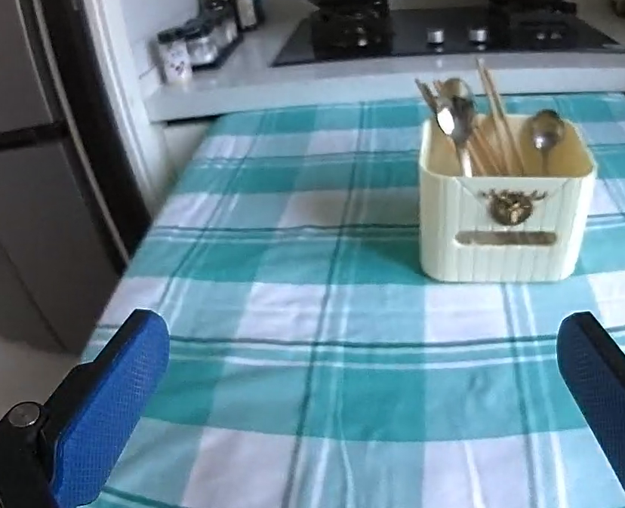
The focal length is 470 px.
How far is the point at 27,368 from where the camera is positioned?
1385 mm

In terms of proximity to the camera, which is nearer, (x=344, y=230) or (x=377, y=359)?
(x=377, y=359)

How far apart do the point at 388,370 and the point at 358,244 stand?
0.569ft

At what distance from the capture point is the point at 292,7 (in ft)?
4.007

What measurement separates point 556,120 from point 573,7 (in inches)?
26.05

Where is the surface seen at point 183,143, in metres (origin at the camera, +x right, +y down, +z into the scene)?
(-0.268, -0.217, 0.910)

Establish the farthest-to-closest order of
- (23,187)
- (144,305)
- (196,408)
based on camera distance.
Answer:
(23,187) > (144,305) > (196,408)

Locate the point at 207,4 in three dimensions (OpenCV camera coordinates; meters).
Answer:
(-0.291, -0.638, 1.072)

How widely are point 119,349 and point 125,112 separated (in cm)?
82.3

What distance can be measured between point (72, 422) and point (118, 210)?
96.8cm

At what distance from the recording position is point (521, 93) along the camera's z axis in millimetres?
744

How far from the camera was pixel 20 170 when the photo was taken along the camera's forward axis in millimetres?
933

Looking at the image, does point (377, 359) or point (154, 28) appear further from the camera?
point (154, 28)

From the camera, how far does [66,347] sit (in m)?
1.380

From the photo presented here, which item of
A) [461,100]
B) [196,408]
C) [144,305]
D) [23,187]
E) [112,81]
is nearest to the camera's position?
[196,408]

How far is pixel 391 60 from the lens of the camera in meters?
0.821

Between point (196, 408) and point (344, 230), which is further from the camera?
point (344, 230)

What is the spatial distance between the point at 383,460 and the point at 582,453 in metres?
0.153

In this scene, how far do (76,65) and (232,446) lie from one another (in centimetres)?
73.3

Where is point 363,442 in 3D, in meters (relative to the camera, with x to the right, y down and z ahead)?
(0.036, 0.148, 0.342)

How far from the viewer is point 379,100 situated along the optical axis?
79.5 centimetres

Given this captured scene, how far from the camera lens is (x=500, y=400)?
13.56 inches

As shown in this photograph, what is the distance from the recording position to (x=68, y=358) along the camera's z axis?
1417 mm
